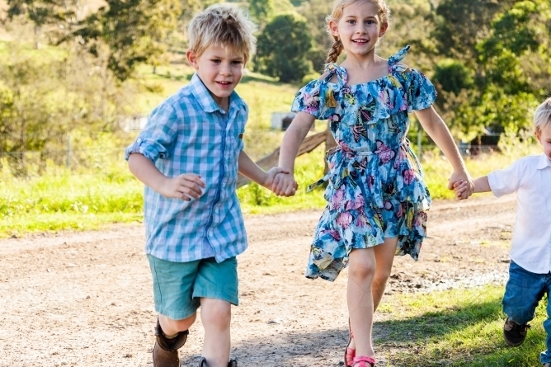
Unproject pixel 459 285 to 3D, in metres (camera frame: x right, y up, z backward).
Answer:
(1.43, -0.80, -7.09)

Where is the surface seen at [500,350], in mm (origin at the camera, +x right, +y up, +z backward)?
(1226, -914, -4960)

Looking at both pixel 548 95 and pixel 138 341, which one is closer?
pixel 138 341

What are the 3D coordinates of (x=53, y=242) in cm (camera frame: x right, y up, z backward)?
(-220, -59, -919)

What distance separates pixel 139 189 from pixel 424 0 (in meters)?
58.5

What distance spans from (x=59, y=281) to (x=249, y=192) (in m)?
5.04

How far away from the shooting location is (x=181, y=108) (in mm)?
3991

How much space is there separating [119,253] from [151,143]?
4964mm

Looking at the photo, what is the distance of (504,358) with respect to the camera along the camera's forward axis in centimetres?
478

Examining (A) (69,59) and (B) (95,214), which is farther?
(A) (69,59)

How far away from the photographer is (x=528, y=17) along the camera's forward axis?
34239mm

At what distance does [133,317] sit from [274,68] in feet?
201

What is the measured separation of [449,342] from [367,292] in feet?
2.99

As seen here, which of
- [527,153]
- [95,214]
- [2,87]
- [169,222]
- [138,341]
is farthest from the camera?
[2,87]

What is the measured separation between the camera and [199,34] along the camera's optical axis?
13.3ft

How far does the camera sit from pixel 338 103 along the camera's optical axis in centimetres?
471

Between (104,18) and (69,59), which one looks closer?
(69,59)

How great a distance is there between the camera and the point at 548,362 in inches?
174

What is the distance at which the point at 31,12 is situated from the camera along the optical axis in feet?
157

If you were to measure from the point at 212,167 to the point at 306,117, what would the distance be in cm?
86

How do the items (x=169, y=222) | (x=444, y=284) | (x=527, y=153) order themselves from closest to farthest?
(x=169, y=222), (x=444, y=284), (x=527, y=153)

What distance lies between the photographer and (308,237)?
9703 mm

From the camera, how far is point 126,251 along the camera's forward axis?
8815 mm
